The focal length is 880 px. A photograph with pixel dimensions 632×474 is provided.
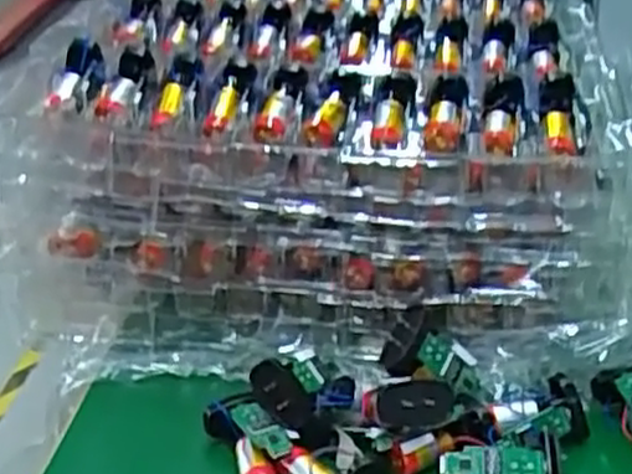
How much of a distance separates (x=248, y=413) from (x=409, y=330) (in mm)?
83

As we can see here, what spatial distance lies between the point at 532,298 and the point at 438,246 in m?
0.050

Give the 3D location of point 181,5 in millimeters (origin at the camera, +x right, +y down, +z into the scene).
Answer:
(-85, -146, 565)

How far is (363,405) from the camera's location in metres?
0.410

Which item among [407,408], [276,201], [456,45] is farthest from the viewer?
[456,45]

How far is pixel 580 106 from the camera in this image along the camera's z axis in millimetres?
432

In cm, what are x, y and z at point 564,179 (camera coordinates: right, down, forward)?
(11.6, -2.7, 40.6)

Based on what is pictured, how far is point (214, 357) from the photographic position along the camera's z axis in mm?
461

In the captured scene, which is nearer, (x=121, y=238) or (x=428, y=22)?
(x=121, y=238)

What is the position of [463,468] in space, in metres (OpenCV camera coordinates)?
(0.063, 0.098, 0.368)

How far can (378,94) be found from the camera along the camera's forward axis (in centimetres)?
45.2

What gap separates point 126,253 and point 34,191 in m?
0.064

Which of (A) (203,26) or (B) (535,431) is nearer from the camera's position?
(B) (535,431)

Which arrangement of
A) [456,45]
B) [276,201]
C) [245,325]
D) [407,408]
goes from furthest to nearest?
[456,45], [245,325], [276,201], [407,408]

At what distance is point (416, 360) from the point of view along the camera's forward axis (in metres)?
0.397

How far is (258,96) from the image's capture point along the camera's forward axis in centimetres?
45.8

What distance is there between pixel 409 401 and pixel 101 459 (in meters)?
0.190

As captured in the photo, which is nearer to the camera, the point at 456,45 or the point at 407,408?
the point at 407,408

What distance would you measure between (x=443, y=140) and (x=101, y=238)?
0.608 feet

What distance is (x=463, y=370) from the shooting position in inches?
16.16

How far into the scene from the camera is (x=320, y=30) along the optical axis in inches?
21.45

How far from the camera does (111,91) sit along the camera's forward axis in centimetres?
45.4

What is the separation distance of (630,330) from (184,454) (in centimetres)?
23.5
